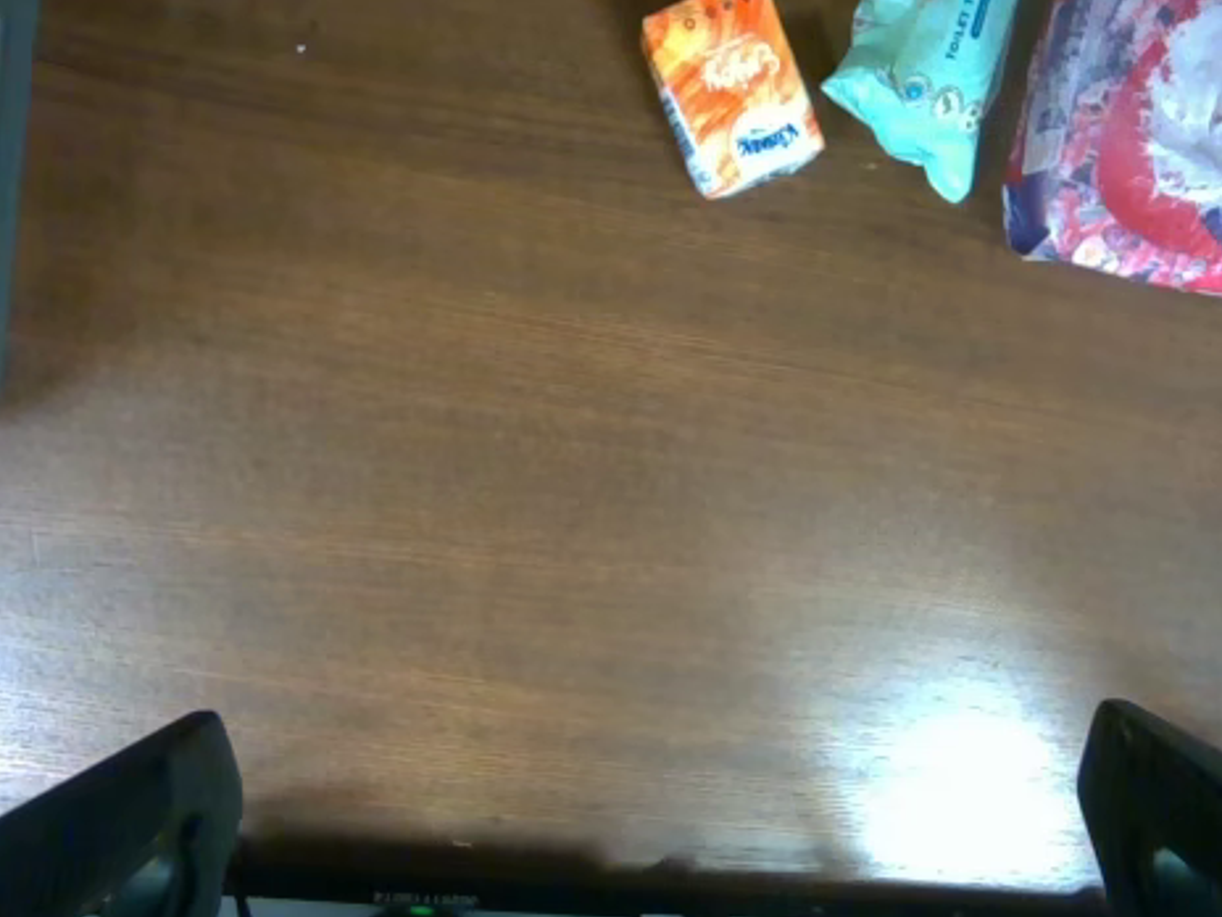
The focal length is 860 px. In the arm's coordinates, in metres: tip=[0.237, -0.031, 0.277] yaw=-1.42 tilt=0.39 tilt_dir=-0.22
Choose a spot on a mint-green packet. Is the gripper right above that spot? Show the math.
Mint-green packet: pixel (917, 77)
Going straight down, the gripper lands at: (567, 464)
Error right in the picture: about 0.136 m
Error up in the picture: about 0.159 m
Picture right, in the arm's axes = (cos(yaw), sin(yaw)) = (cos(-1.42), sin(-1.42)) = (0.150, -0.989)
Picture up, in the arm's axes = (-sin(yaw), cos(yaw)) = (0.989, 0.150)
Move = error right * picture right + error up * picture up = 0.136 * (0.150, -0.989) + 0.159 * (0.989, 0.150) = (0.178, -0.111) m
Goal = tip + move = (0.237, -0.031) + (0.178, -0.111) = (0.415, -0.142) m
Length of the move = sqrt(0.178^2 + (-0.111)^2) = 0.210 m
Lined up (within 0.02 m)? 0.210 >= 0.02, so no
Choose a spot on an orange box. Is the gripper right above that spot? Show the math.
Orange box: pixel (720, 54)
Going straight down, the gripper lands at: (567, 464)
Error right in the picture: about 0.059 m
Error up in the picture: about 0.169 m
Picture right, in the arm's axes = (cos(yaw), sin(yaw)) = (cos(-1.42), sin(-1.42)) = (0.150, -0.989)
Picture up, in the arm's axes = (-sin(yaw), cos(yaw)) = (0.989, 0.150)
Move = error right * picture right + error up * picture up = 0.059 * (0.150, -0.989) + 0.169 * (0.989, 0.150) = (0.176, -0.033) m
Goal = tip + move = (0.237, -0.031) + (0.176, -0.033) = (0.413, -0.064) m
Length of the move = sqrt(0.176^2 + (-0.033)^2) = 0.179 m
Lined up (within 0.02 m)? 0.179 >= 0.02, so no
